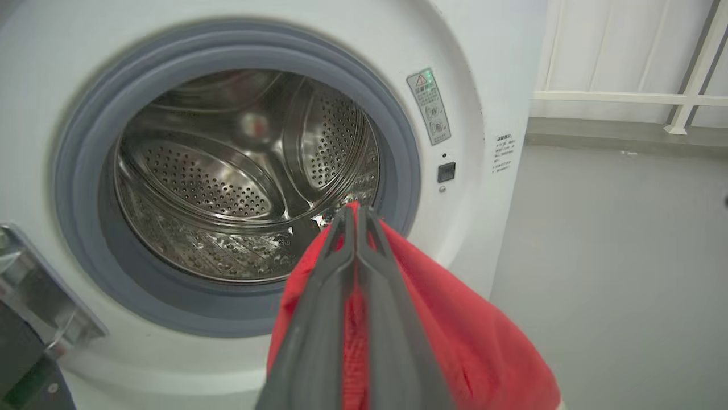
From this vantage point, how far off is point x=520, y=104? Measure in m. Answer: 0.301 metres
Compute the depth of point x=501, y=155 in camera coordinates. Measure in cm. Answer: 32.7 centimetres
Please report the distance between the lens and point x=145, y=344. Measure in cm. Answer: 30.4 centimetres
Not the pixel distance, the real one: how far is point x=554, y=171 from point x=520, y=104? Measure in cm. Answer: 112.6 centimetres
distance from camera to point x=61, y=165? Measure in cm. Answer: 20.2 centimetres
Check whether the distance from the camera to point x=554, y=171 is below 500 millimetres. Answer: no
